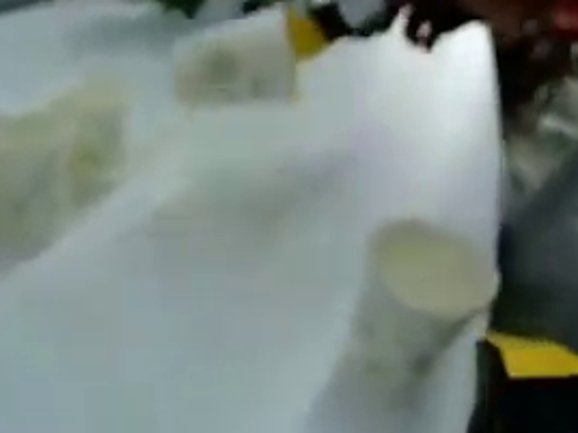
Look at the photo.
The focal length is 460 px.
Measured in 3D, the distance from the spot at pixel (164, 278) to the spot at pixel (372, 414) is 168 millimeters.
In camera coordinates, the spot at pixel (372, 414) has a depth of 248 millimeters.
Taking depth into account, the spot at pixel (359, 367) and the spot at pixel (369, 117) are 402 millimeters apart.
